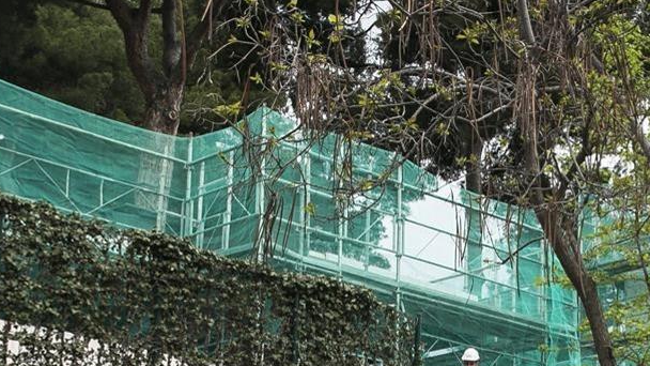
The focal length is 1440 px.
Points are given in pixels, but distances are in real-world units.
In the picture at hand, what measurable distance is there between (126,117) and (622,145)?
1814 cm

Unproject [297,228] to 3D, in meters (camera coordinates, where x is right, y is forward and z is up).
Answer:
(-0.39, 20.61, -0.65)

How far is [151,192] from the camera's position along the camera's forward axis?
21.5m

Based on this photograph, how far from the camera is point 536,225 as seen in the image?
20758 millimetres

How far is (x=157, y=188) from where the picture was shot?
71.1ft

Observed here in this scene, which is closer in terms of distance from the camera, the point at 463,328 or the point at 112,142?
the point at 112,142

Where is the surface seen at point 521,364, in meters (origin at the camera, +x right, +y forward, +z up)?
(3.70, 27.02, -3.41)

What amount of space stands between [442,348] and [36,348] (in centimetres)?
1621

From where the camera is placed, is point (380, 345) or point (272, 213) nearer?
point (272, 213)

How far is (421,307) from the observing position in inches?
931

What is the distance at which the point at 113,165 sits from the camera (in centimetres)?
2114

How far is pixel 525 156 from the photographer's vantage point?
43.1 feet

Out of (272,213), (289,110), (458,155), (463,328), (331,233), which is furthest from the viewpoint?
(463,328)

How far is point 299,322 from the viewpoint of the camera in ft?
41.5

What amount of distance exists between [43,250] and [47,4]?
704 inches

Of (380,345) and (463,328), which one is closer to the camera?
(380,345)

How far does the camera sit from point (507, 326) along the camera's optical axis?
25.7 m

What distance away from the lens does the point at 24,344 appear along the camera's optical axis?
10.5 meters

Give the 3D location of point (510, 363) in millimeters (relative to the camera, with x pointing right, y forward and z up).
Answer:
(3460, 26736, -3360)

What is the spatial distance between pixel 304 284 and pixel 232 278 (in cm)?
83

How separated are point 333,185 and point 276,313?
1.46m

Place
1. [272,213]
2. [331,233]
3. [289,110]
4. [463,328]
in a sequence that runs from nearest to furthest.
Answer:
[272,213], [289,110], [331,233], [463,328]

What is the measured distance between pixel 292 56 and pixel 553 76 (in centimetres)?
292
